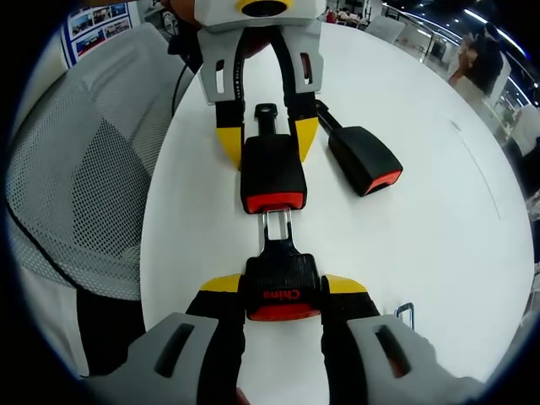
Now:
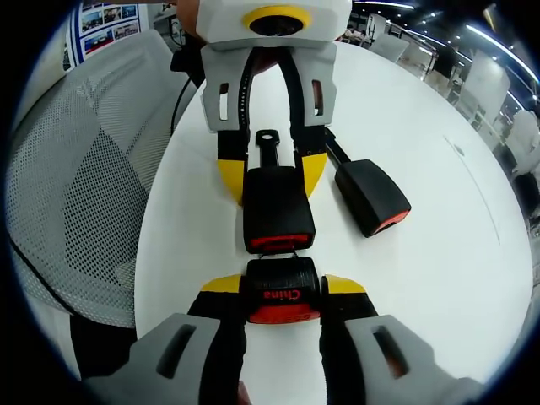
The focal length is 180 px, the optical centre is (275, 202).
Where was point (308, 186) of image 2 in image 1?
[302, 150]
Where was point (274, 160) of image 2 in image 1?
[272, 130]
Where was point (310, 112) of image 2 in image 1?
[300, 81]
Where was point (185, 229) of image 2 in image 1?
[188, 197]
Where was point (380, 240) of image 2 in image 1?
[374, 200]
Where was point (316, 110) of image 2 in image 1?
[307, 80]
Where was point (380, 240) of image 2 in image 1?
[373, 201]
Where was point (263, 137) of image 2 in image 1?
[262, 110]
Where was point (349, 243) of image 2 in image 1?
[343, 203]
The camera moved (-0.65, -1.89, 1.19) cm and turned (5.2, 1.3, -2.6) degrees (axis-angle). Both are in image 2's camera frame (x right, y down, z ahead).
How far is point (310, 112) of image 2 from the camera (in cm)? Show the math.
Same point in image 1: (300, 81)
Lens distortion: too large to triangulate
Depth by eye: about 11.5 cm
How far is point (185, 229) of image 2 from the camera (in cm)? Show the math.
Same point in image 1: (188, 197)
Lens distortion: too large to triangulate
Depth by eye: about 14.8 cm
